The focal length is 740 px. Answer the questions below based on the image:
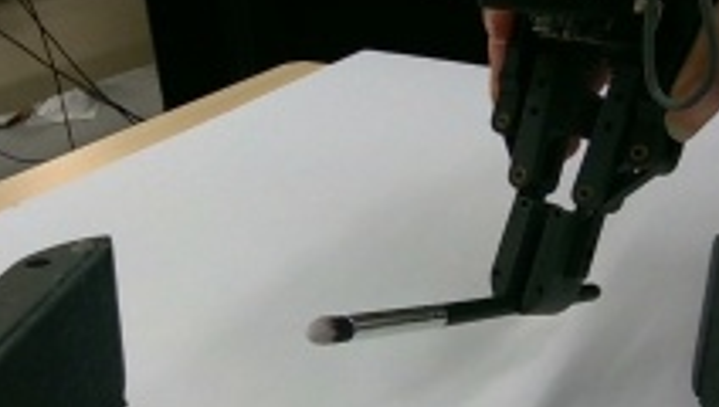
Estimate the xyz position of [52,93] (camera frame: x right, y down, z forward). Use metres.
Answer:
(-0.719, -0.257, 1.721)

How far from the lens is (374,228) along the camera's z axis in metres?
0.427

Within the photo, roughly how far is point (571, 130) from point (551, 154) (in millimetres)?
11

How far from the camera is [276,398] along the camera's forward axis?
0.303 meters

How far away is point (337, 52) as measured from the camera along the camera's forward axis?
1.469 m

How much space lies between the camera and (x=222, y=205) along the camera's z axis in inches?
18.24

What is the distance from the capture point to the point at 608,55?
9.76 inches

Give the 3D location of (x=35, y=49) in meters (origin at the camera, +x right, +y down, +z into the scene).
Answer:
(-0.730, -0.347, 1.657)

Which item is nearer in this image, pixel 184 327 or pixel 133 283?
pixel 184 327

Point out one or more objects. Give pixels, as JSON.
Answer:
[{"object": "brush", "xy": [405, 317]}]

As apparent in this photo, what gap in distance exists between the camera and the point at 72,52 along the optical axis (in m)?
1.730

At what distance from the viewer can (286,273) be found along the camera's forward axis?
15.31 inches

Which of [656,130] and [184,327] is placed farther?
[184,327]

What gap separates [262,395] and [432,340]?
0.263ft

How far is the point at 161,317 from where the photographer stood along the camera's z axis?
0.358 m

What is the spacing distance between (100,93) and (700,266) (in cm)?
164.4

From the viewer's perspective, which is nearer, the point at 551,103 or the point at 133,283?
the point at 551,103

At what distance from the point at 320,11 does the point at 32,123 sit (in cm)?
106.9
